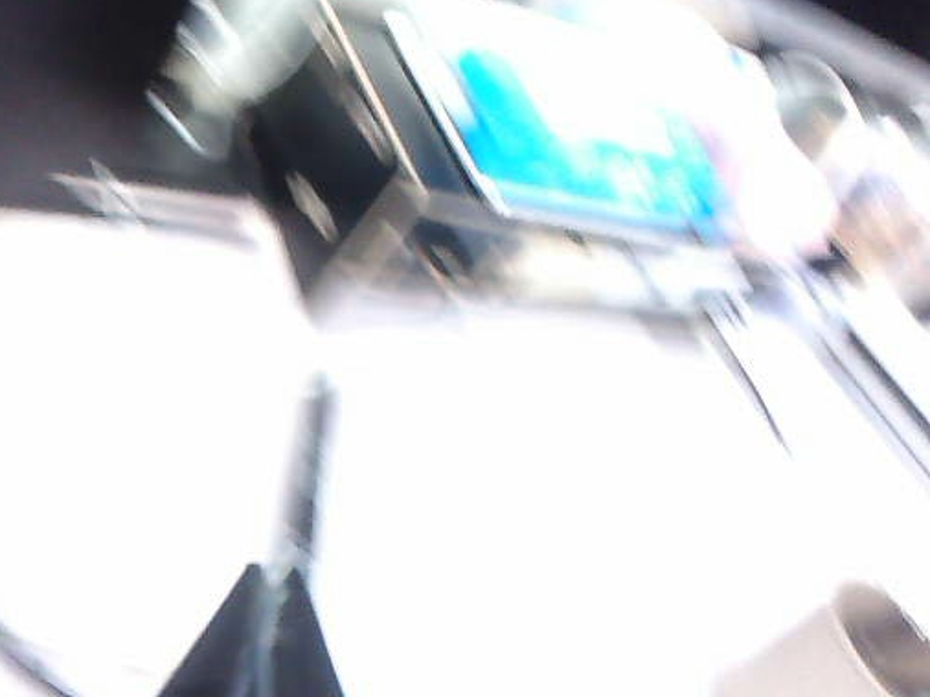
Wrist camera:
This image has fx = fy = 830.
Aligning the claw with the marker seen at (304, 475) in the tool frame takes 1 inch to the left and 8 inches down.
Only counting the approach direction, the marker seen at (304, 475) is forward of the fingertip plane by 10 inches.
